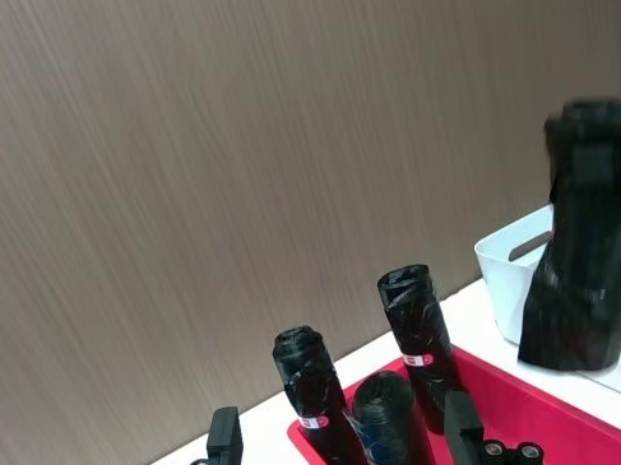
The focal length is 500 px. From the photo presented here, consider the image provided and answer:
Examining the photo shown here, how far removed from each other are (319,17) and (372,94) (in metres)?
0.107

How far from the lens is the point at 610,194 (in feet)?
0.735

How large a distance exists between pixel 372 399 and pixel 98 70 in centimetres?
39.3

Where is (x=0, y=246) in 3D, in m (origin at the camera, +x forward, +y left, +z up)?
(0.465, 0.285, -0.013)

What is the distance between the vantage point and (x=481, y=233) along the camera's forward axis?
28.02 inches

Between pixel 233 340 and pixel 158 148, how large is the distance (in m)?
0.228

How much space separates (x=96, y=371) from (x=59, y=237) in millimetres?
143

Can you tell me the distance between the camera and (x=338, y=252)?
61.7cm

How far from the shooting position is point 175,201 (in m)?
0.525

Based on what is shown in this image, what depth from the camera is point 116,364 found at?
523 mm

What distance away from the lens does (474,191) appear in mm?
695

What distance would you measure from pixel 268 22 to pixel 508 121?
14.36 inches

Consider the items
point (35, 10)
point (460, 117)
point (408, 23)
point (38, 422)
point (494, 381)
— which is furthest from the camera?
point (460, 117)

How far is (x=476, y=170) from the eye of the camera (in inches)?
27.16

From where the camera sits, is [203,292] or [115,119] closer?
[115,119]

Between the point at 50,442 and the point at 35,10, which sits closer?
the point at 35,10

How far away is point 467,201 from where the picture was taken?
27.24 inches

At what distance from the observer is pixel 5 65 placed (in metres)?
0.448

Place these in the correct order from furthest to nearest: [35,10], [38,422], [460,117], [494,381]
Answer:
[460,117] > [38,422] > [35,10] > [494,381]

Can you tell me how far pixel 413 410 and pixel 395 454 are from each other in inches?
1.03

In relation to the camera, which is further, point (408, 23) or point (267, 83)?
point (408, 23)

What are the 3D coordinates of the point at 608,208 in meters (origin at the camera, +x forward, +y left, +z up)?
(0.227, -0.137, 0.011)

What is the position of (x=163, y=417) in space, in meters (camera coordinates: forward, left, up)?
(0.552, 0.163, -0.206)
